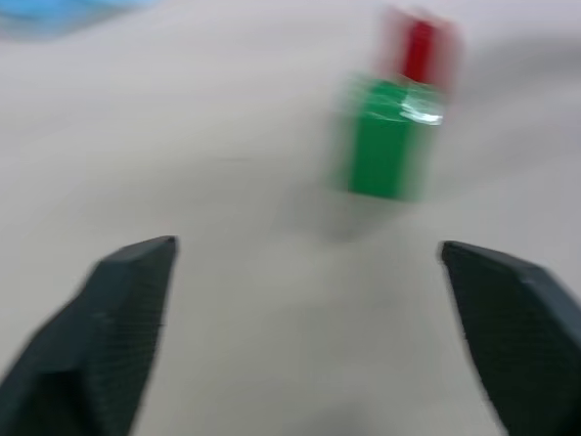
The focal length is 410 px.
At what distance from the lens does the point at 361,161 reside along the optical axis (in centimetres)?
17.7

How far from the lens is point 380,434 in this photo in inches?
3.72

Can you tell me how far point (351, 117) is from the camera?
0.560ft

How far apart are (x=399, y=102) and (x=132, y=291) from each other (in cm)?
13.6

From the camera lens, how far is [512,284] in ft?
0.242

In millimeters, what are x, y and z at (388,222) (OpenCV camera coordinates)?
(39, 2, 164)

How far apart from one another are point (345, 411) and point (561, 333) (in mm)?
56

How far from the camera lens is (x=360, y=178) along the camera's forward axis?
0.591 ft

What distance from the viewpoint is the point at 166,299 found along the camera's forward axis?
0.090m

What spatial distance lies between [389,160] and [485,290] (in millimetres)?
99

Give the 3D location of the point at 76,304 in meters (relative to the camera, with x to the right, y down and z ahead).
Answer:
(-0.035, 0.014, 0.065)

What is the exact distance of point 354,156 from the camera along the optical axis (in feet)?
0.581

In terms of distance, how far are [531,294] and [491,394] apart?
22 mm

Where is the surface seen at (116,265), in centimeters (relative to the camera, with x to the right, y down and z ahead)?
(-3.2, 0.9, 7.3)

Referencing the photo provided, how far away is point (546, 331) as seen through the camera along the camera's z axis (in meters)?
0.066

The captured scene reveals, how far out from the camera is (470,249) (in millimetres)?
91
